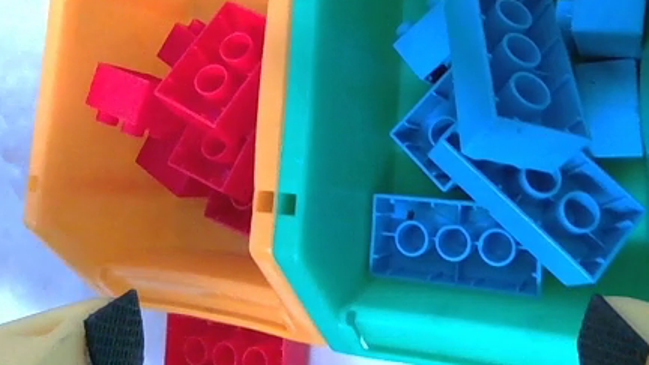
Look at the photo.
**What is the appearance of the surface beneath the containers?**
The surface is pale, appearing whitish with a slight blue or lavender tint.

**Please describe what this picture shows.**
Two open plastic bins stand side by side, an orange one holding red toy bricks and a green one holding blue toy bricks, with another red brick lying outside them and gripper fingers at the lower edges.

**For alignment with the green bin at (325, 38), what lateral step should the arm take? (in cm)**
For the green bin at (325, 38): 1.0 centimeters to the left.

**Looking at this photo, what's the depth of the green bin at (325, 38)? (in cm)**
19.8 centimeters, roughly.

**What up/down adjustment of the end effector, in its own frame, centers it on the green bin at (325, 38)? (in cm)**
Shift 0.6 centimeters up to line up.

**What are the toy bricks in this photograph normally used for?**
Building toy structures

